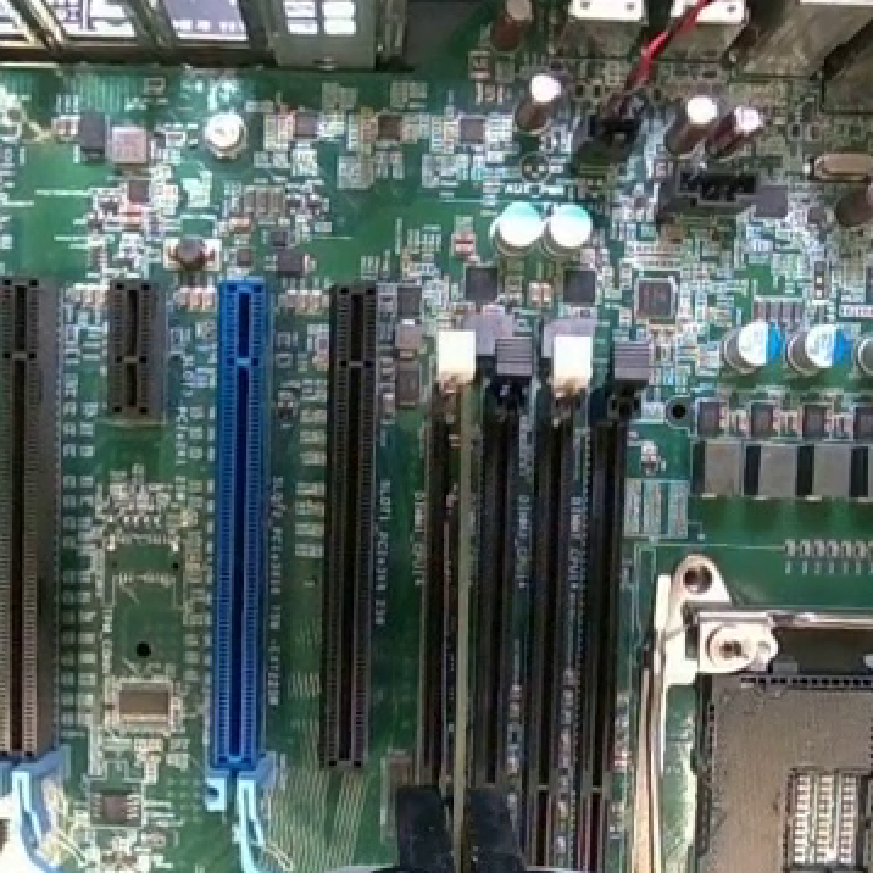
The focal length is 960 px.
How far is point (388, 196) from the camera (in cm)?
18.2
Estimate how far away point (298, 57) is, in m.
0.177
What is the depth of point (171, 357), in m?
0.183
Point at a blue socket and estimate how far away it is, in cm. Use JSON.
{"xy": [240, 520], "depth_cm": 17.6}
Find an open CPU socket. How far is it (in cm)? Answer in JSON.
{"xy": [830, 803], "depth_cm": 18.8}
